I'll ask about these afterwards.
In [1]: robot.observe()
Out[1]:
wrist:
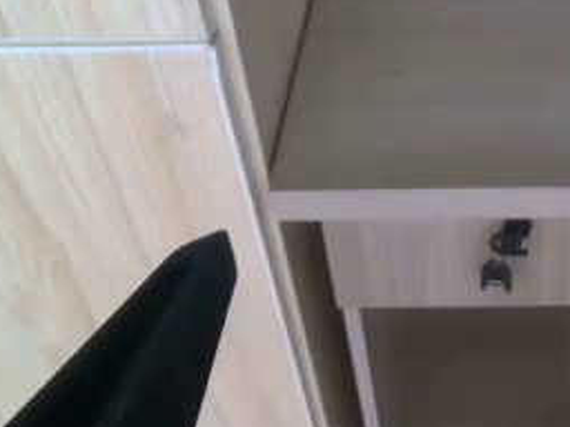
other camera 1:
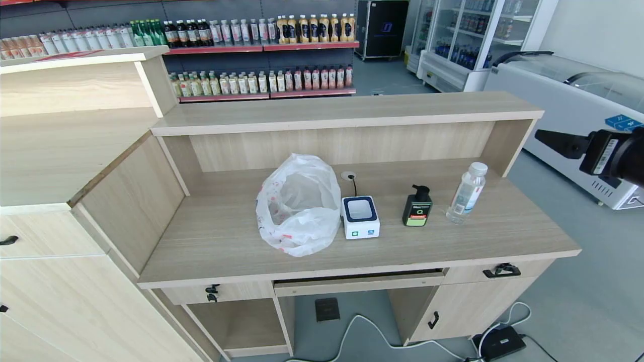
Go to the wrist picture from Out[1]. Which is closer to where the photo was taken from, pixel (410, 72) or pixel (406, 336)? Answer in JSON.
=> {"result": "pixel (410, 72)"}
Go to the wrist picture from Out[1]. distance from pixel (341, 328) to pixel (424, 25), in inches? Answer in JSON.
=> {"result_in": 13}
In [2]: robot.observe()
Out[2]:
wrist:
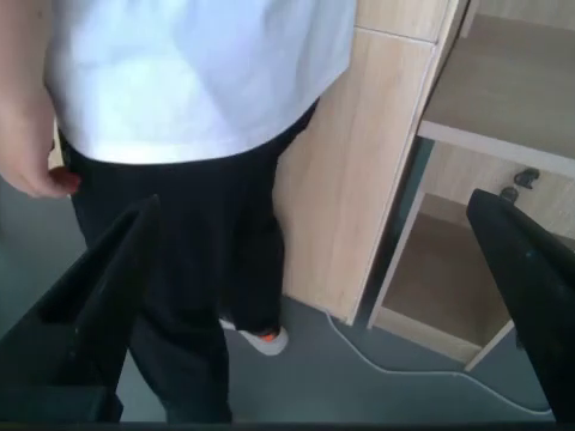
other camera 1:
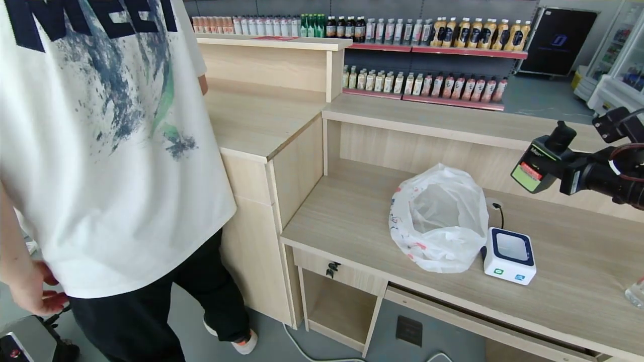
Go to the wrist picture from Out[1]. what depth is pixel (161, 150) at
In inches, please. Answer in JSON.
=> {"result_in": 20}
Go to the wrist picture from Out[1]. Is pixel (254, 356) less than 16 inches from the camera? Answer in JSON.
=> {"result": false}
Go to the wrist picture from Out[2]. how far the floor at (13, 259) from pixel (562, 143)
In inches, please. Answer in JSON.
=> {"result_in": 57}
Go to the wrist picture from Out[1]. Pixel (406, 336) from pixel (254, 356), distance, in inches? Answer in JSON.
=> {"result_in": 19}
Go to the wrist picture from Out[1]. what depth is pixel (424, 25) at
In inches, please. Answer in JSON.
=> {"result_in": 25}
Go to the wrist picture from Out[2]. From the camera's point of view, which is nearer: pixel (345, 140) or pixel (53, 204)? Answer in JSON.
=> {"result": "pixel (345, 140)"}
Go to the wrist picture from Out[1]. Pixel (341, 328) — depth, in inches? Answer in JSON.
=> {"result_in": 30}
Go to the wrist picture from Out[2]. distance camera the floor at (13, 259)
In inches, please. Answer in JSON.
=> {"result_in": 48}
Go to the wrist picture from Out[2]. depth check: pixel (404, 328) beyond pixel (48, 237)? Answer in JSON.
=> {"result": false}
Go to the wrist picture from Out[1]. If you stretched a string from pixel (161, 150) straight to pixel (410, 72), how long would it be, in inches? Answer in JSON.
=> {"result_in": 8}
